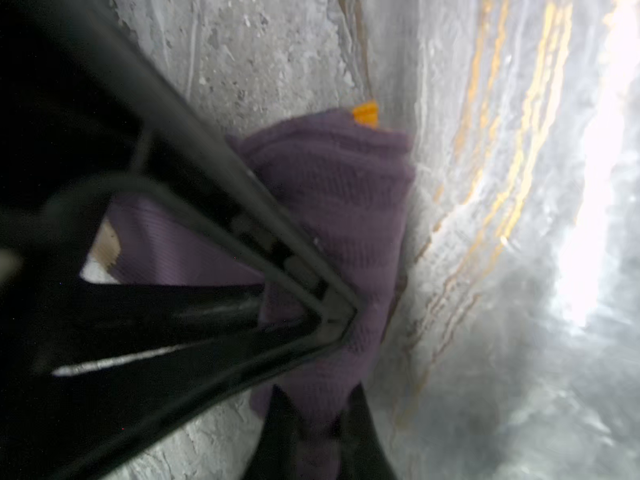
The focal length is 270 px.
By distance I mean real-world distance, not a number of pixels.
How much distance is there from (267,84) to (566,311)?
10.3 cm

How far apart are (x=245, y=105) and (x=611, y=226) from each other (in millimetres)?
104

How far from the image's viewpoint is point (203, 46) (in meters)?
0.091

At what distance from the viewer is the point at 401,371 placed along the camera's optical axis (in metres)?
0.096

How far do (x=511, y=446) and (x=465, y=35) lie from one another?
0.111 m

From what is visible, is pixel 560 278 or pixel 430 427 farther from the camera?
pixel 430 427

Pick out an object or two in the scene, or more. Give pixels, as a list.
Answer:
- purple sock (340, 199)

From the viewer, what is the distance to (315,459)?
0.212 feet

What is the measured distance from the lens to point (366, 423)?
2.67 inches

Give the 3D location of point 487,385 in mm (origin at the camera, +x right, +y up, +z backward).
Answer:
(51, -41, -84)

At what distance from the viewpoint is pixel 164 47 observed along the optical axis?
0.325ft

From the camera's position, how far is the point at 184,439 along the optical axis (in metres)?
0.196

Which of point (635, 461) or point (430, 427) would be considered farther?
point (430, 427)

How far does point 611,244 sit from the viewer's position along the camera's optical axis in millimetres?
60

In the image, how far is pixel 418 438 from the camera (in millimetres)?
102

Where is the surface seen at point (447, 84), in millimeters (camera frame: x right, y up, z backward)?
(31, 36, -64)

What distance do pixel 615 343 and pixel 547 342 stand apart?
0.52 inches
